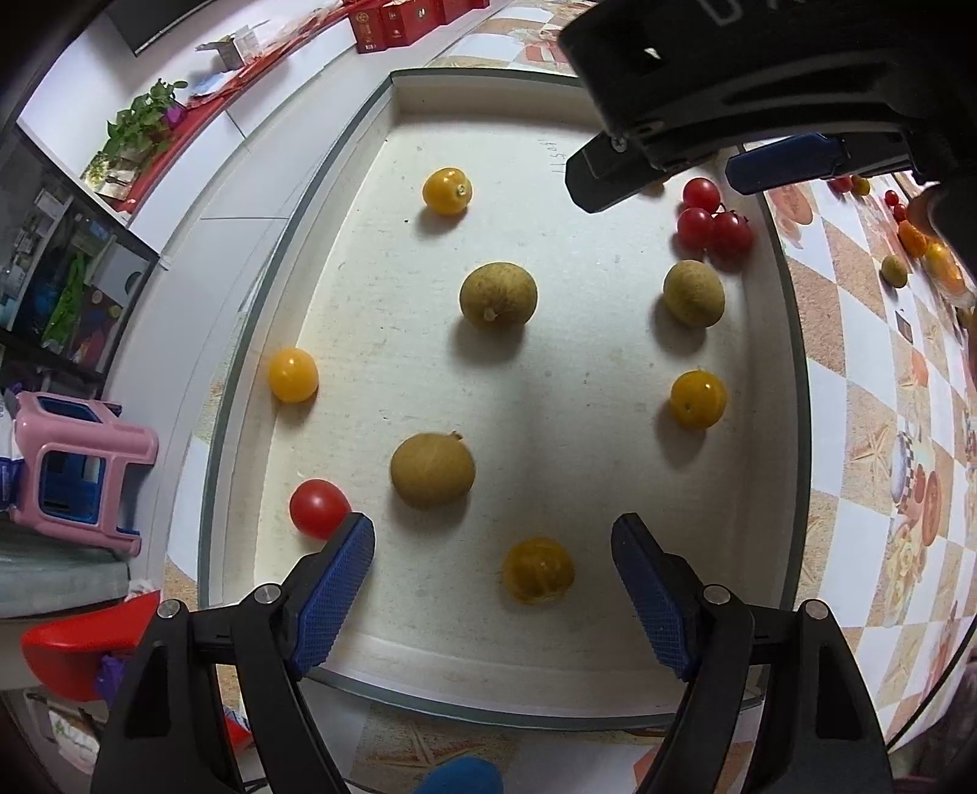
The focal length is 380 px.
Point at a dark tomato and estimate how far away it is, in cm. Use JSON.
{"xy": [700, 191], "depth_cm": 14.2}
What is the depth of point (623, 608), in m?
0.122
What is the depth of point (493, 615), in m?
0.123
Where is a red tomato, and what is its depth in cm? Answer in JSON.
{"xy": [317, 506], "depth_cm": 11.4}
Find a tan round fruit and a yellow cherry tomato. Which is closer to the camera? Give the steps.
Tan round fruit: at (432, 469), depth ≈ 11.3 cm
Yellow cherry tomato: at (446, 191), depth ≈ 14.0 cm
Compare the depths: 11.3 < 14.0
Answer: tan round fruit
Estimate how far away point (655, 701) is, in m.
0.095
